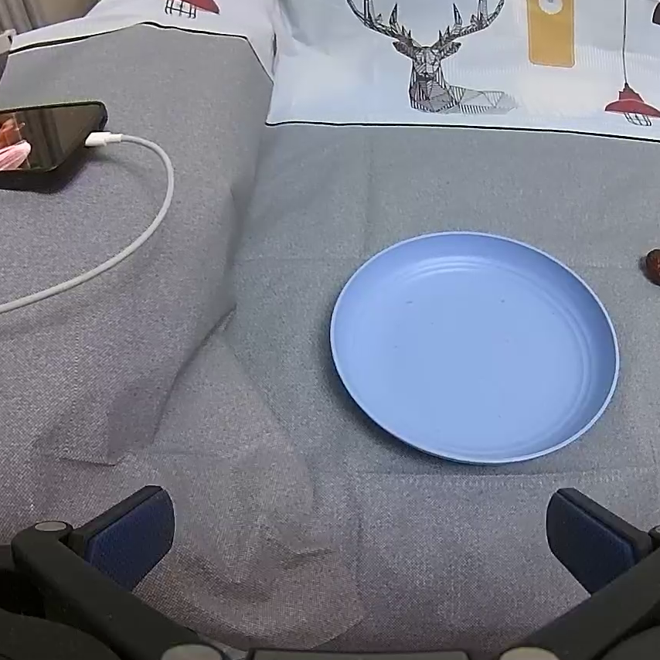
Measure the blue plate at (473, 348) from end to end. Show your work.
Real size ≈ 19.8 cm
Edge pixels: (331, 347), (617, 347)
Apparent size = 617 - 331 = 286 px
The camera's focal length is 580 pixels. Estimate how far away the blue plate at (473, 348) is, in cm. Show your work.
Depth = focal length * real size / apparent size = 580 * 19.8 / 286 = 40.2 cm
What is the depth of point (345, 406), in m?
0.372
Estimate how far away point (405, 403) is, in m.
0.369
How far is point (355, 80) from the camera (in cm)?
62.3
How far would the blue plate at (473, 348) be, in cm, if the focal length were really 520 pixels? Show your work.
Depth = focal length * real size / apparent size = 520 * 19.8 / 286 = 36.0 cm
